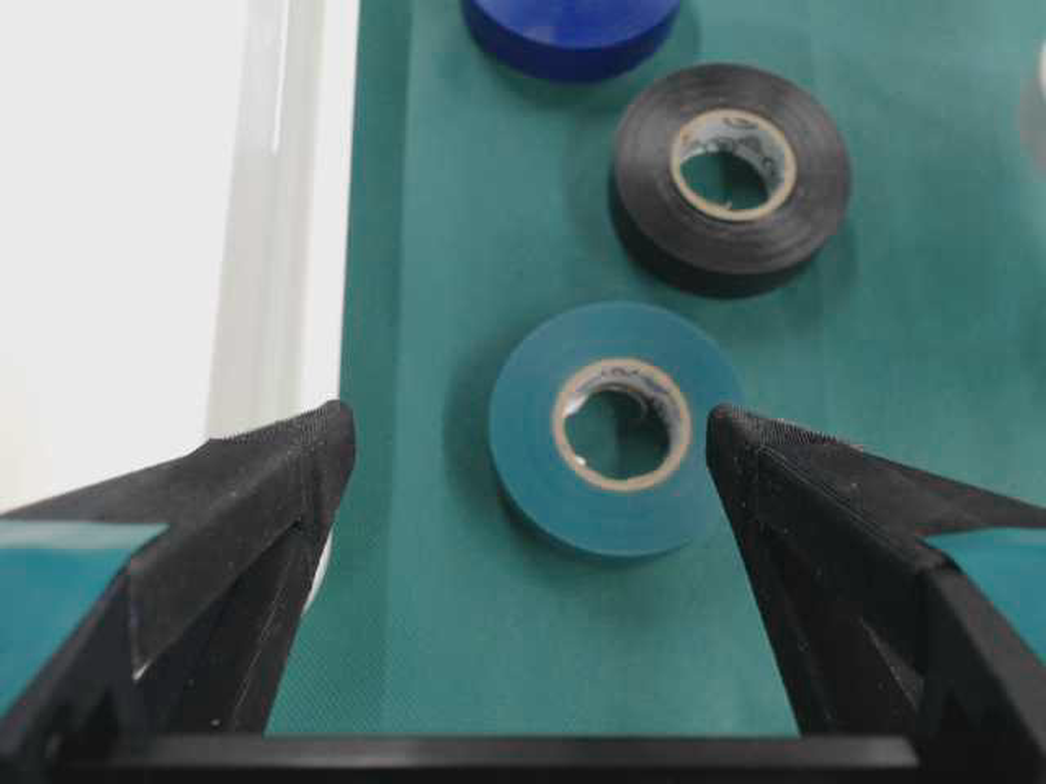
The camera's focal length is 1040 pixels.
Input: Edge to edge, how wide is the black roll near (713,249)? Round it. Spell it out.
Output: seven centimetres
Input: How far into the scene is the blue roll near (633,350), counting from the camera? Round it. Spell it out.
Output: twenty-nine centimetres
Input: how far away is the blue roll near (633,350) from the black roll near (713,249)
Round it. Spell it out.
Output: four centimetres
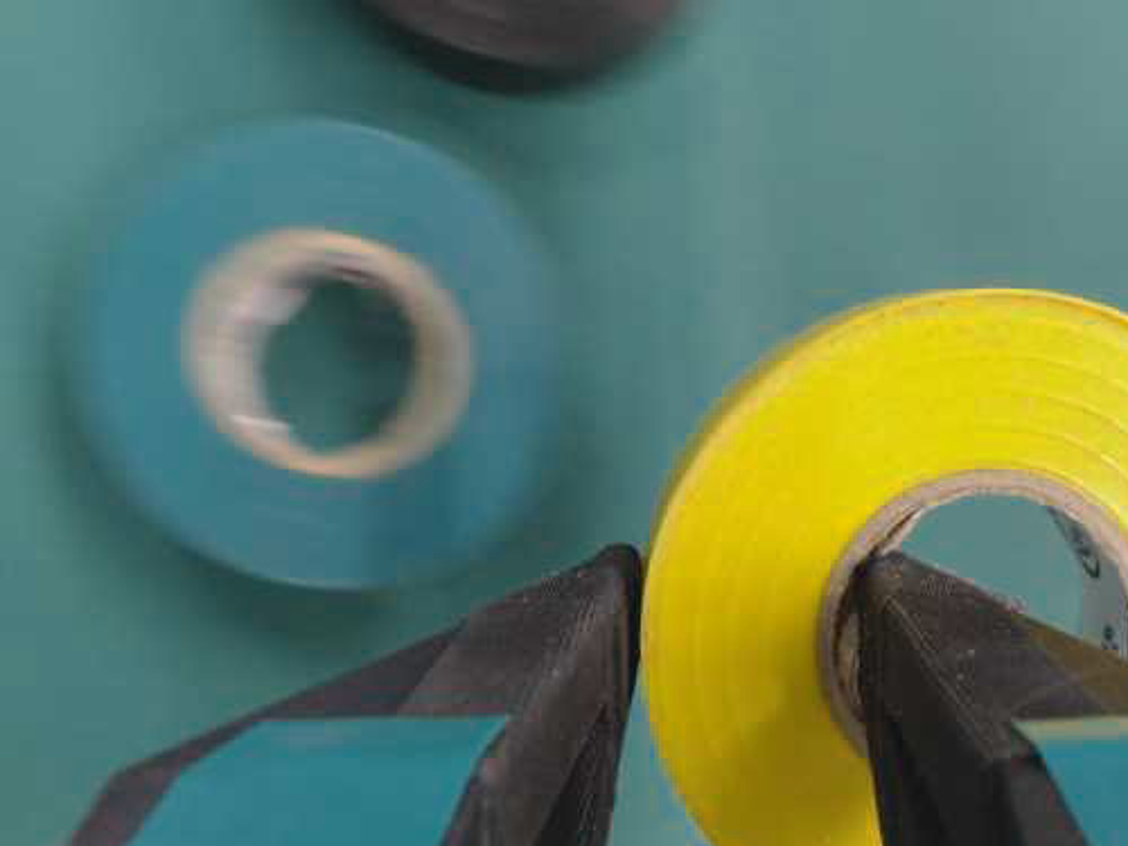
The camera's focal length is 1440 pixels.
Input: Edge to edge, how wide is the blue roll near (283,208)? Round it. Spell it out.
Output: seven centimetres
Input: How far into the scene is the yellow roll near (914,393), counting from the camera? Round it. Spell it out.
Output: fourteen centimetres
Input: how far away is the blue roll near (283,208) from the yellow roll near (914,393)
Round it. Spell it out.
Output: twelve centimetres
